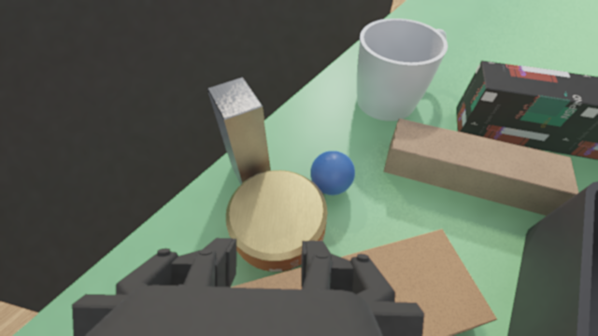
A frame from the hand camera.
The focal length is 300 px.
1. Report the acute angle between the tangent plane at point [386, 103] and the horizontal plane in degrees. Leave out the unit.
83
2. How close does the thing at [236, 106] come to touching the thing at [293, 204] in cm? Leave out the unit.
0.5
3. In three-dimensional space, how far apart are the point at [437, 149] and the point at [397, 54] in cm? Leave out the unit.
15.2
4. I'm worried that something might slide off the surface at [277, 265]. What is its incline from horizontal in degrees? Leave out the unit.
90
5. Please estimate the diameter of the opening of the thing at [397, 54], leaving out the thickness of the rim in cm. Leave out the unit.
8.2
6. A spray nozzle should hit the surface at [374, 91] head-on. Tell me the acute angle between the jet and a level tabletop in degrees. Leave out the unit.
6
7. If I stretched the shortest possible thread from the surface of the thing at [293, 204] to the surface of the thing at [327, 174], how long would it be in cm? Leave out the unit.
0.5
